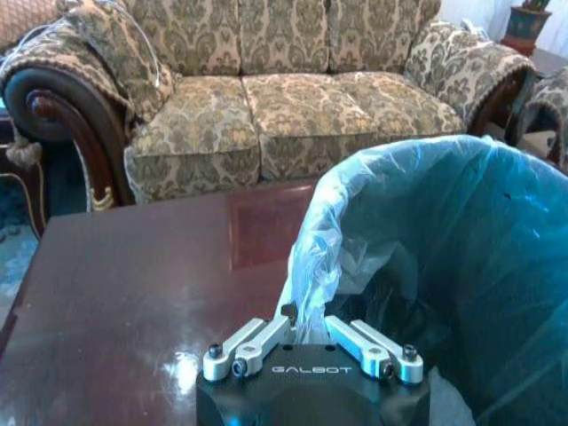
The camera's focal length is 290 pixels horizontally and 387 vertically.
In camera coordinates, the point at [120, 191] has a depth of 1.155 m.
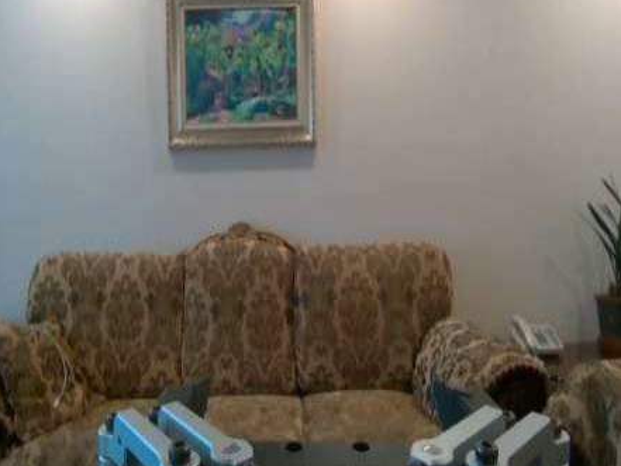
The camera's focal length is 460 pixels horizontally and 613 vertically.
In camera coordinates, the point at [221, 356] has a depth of 2.072 m.
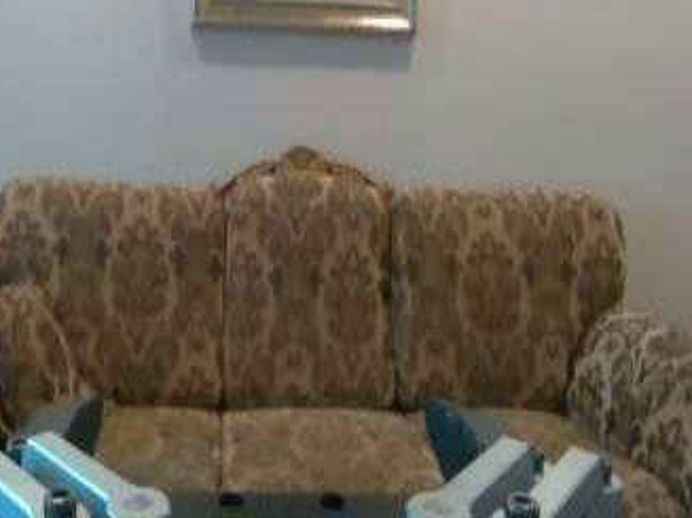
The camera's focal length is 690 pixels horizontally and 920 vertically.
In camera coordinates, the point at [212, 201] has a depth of 2.149 m.
